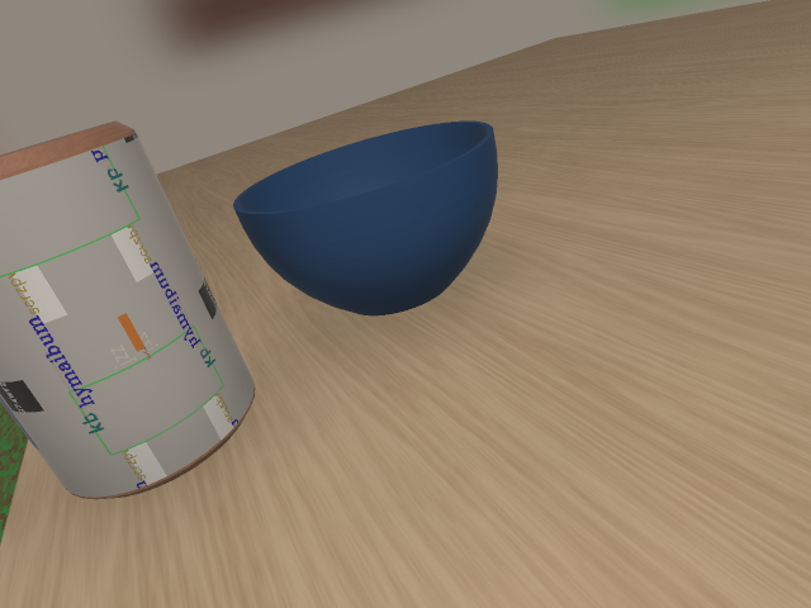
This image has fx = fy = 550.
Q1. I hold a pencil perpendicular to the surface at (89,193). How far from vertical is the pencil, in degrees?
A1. 90

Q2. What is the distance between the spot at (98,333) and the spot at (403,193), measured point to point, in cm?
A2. 10.7

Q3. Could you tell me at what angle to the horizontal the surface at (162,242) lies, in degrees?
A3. 90

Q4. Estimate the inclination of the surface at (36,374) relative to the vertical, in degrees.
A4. 0

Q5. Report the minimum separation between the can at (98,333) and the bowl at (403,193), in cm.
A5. 2.7

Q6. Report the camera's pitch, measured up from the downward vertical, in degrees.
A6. 64

